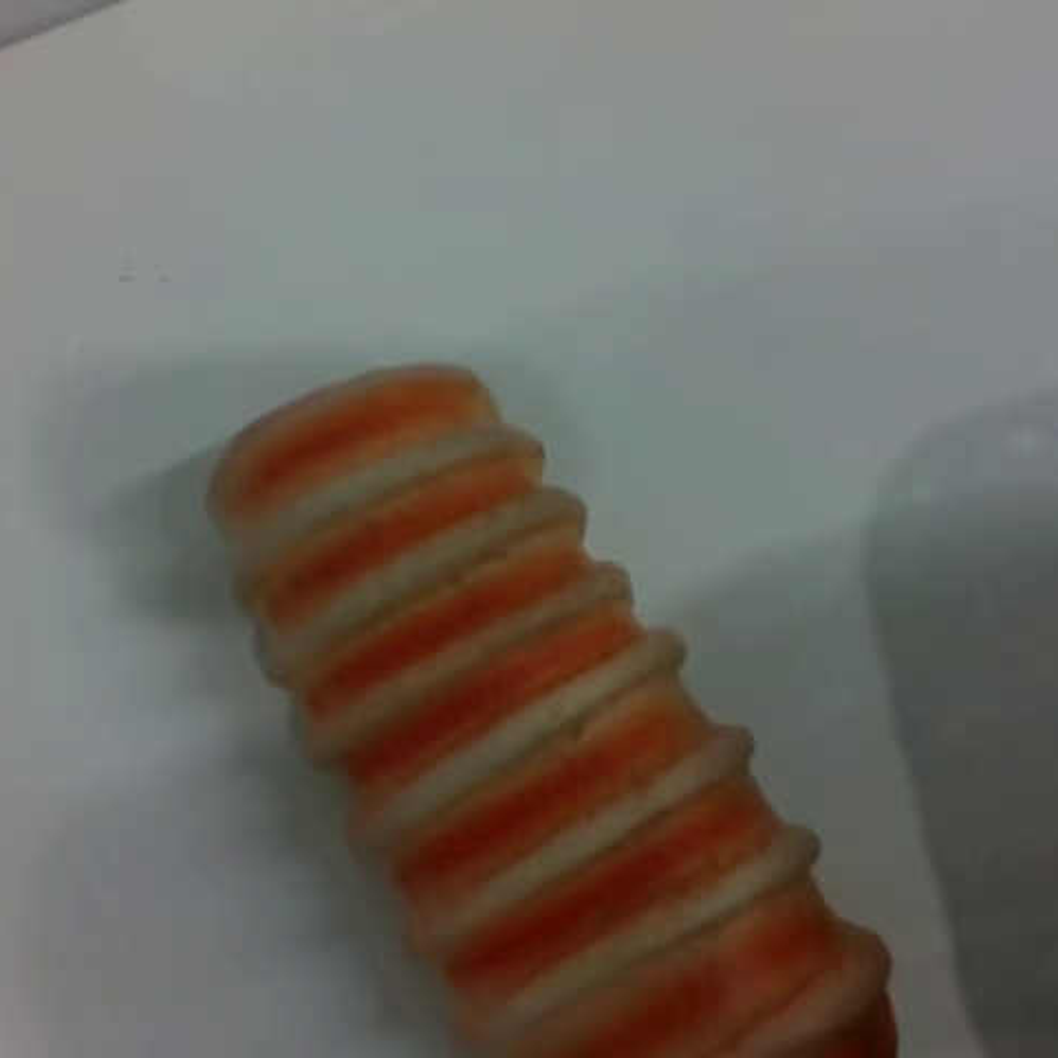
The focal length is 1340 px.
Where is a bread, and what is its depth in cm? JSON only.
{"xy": [602, 887], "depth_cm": 19.9}
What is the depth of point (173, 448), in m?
0.265
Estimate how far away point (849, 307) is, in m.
0.267
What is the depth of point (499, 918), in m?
0.200
